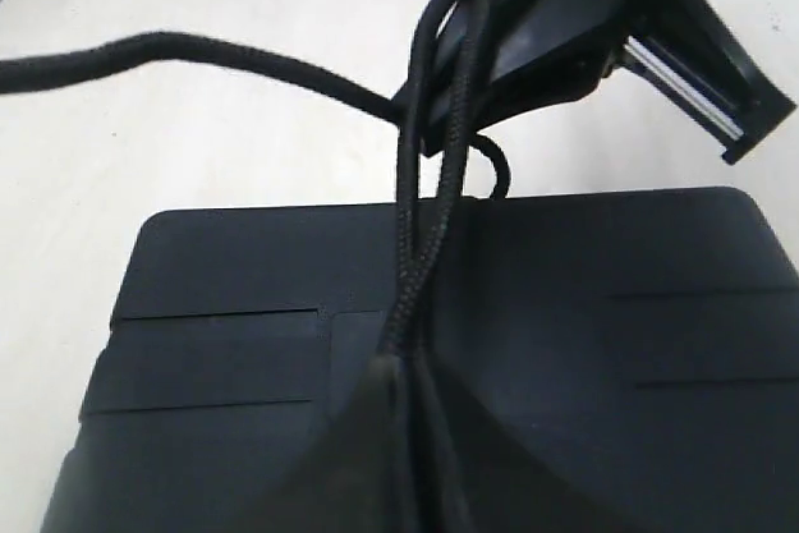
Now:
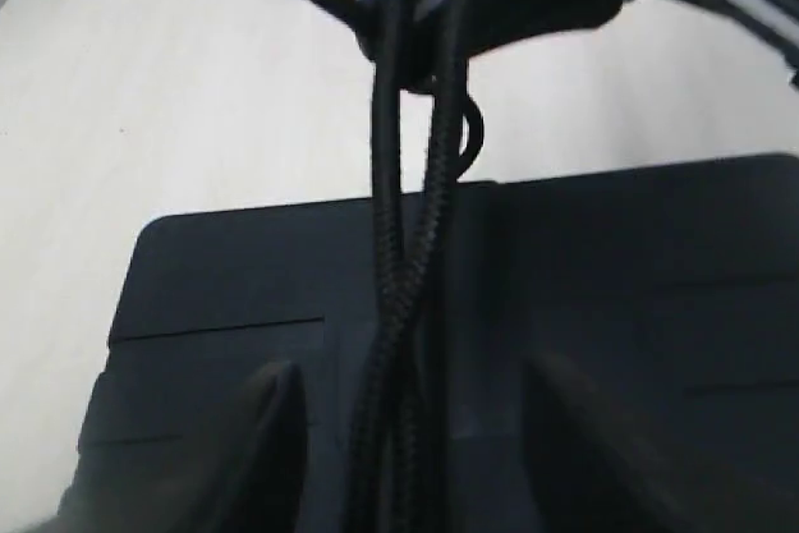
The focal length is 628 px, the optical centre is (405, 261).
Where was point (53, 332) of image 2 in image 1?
[40, 319]
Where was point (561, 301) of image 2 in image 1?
[531, 303]
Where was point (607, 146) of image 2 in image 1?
[573, 176]
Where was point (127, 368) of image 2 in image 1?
[130, 345]
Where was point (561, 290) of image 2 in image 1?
[532, 295]
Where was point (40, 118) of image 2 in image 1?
[32, 114]
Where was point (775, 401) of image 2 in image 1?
[711, 395]
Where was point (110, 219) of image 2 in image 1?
[100, 214]
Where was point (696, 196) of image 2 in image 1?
[650, 220]
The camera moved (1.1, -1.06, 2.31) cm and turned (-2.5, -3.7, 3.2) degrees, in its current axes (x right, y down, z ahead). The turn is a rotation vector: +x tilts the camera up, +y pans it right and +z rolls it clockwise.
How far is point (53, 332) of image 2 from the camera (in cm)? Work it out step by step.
Match in image 1: (40, 319)
Lens distortion: small
Without the rotation = (40, 319) rotated by (2.5, 3.7, -3.2) degrees = (96, 308)
Shift in x = 96 - 53 = 43 px
Pixels from centre = 96 - 405 = -309 px
Depth = (focal length · move right - pixels from centre · move ahead) / shift = (628 · 1.1 - (-309) · 2.31) / 43 = (690.8 - (-713.79)) / 43 = 1404.59 / 43 = 32.7 cm
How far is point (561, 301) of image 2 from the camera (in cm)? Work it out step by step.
Match in image 1: (531, 303)
Lens distortion: small
Without the rotation = (531, 303) rotated by (2.5, 3.7, -3.2) degrees = (575, 268)
Shift in y = 268 - 301 = -33 px
Pixels from centre = 268 - 261 = 7 px
Depth = (focal length · move down - pixels from centre · move ahead) / shift = (628 · (-1.06) - 7 · 2.31) / (-33) = (-665.68 - 16.17) / (-33) = -681.85 / (-33) = 20.7 cm
